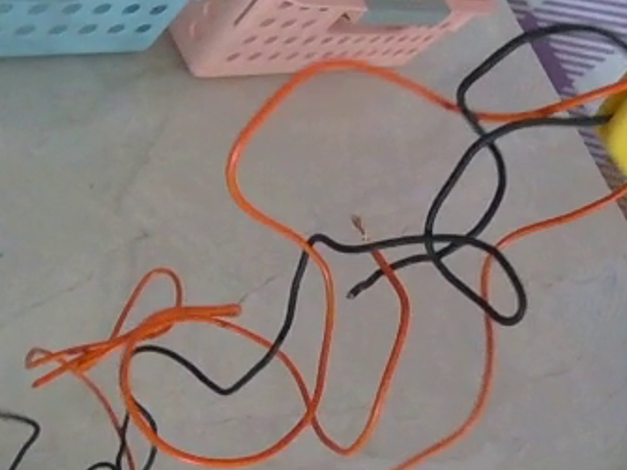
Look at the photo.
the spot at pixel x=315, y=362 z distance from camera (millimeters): 368
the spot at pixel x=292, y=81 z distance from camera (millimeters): 422
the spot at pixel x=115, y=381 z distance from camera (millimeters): 303
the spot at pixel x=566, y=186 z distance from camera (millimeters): 616
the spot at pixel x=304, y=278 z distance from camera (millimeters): 389
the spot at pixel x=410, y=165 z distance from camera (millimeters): 492
